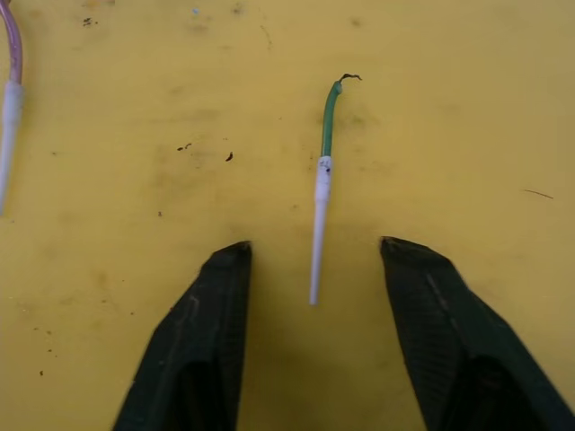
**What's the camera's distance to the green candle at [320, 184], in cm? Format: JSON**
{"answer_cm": 10.5}

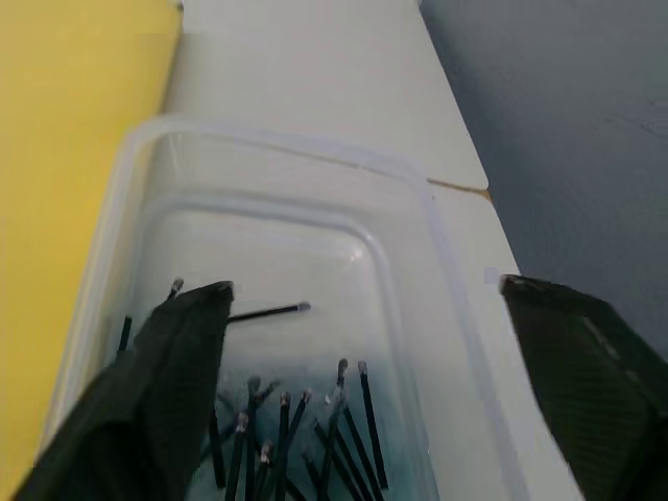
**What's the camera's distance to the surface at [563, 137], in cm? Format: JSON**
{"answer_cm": 37.1}

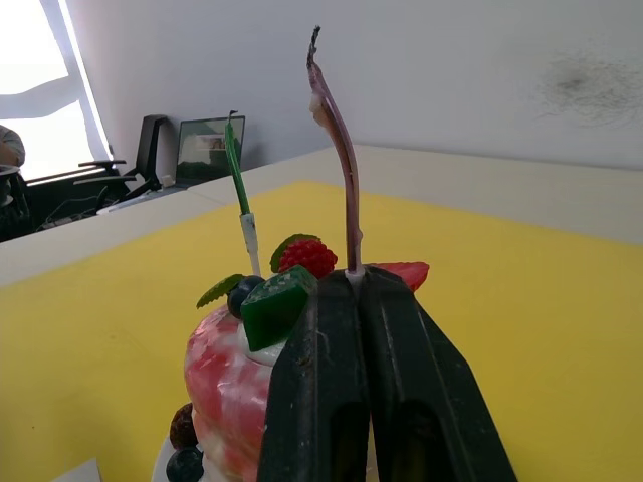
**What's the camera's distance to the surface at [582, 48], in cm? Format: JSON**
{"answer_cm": 52.7}

